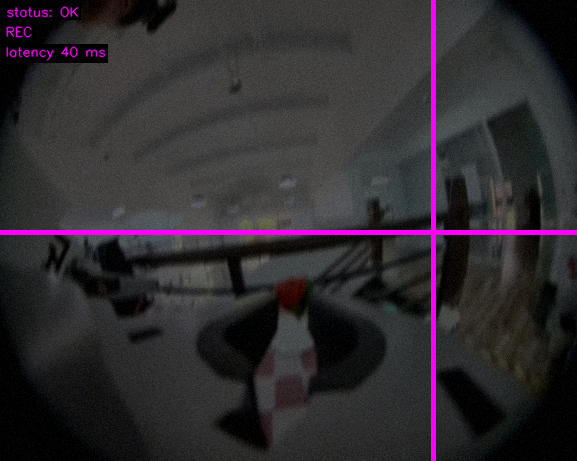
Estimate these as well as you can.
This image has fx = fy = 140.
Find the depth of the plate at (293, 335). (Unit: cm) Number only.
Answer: 37
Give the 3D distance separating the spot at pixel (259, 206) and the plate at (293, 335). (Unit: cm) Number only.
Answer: 644
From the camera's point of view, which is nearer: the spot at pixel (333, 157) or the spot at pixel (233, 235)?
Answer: spot at pixel (333, 157)
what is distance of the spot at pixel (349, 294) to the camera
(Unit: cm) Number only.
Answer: 215
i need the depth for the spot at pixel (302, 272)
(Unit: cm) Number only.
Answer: 221
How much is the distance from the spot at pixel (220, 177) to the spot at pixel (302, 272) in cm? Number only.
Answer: 509
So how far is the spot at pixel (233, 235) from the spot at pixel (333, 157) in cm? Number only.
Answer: 557
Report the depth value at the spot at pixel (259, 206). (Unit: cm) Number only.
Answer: 645
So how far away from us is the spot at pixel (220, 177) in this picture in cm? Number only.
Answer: 505
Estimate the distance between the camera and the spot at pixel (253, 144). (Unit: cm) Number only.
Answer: 396
